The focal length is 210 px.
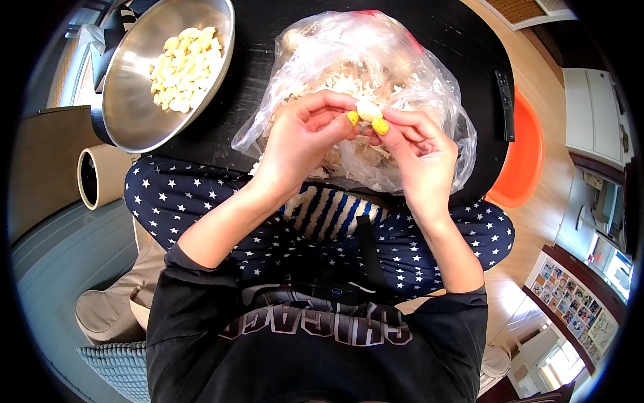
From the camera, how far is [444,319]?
0.22 m

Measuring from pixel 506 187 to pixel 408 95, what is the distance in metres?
0.57

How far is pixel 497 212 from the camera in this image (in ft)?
0.92

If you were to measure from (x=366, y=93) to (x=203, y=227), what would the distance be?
0.25 m

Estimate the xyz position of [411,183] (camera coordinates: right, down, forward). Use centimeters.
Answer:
(7.7, -2.3, 17.1)

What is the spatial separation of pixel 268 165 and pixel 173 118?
0.24 meters

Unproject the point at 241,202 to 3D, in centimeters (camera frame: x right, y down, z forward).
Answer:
(-7.8, -0.7, 18.3)

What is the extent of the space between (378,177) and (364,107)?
10.6 centimetres

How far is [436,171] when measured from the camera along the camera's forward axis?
0.16 meters

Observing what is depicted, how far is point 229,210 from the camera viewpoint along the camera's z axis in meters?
0.19

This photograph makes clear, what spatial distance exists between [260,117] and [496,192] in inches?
25.11

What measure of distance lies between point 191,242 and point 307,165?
179mm

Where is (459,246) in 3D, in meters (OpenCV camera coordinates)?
(0.162, 0.045, 0.206)

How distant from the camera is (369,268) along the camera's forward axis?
1.219 ft

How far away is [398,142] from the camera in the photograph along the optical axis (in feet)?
0.53

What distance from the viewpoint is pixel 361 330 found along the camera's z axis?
0.741ft

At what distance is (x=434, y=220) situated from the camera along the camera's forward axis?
183 mm

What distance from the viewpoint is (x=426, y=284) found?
1.131ft
